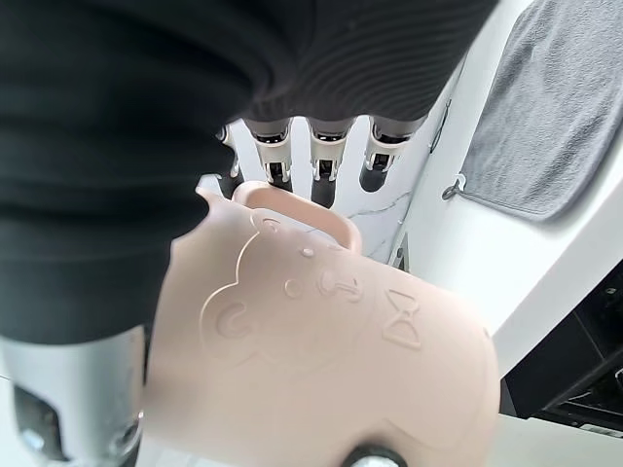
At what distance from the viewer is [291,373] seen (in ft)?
0.300

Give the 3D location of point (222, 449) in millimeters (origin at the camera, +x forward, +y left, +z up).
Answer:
(91, 22, -59)

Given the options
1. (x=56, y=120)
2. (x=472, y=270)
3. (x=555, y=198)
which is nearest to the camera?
(x=56, y=120)

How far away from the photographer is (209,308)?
3.60 inches

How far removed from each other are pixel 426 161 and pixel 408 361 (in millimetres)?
653

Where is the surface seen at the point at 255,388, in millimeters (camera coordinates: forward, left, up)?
(92, 12, -42)

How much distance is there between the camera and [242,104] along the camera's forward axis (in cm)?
6.8

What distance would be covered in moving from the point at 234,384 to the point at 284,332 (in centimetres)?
2.2

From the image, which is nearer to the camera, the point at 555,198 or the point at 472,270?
the point at 555,198

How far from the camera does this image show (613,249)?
0.198 metres

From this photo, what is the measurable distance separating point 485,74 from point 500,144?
0.197m

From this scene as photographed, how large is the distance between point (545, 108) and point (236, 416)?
1.086 ft

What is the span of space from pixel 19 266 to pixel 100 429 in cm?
4.8

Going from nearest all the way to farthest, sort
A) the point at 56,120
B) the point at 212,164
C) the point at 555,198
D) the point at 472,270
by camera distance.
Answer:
the point at 56,120, the point at 212,164, the point at 555,198, the point at 472,270

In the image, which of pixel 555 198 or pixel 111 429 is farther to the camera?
pixel 555 198

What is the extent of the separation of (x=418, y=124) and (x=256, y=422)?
13.0 cm

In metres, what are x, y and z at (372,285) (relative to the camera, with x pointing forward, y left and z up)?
(0.105, -0.026, -0.012)

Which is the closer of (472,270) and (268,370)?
(268,370)

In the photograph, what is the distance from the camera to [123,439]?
0.274 ft

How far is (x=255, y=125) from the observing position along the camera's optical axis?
0.134 meters

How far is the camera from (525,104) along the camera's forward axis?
0.967ft

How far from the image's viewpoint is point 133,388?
0.083 metres

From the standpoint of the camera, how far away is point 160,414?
0.301 ft
